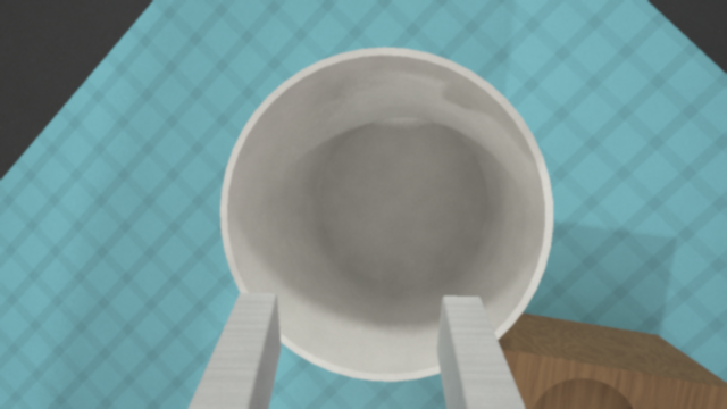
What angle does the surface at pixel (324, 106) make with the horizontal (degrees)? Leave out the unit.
88
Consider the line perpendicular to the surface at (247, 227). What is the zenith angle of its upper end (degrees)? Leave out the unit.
88
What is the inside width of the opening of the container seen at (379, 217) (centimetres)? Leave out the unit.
11.4
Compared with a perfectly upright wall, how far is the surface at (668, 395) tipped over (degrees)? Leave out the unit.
90
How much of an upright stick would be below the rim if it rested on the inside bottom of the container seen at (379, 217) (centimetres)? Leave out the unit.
13.2
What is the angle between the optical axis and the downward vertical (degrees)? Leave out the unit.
8
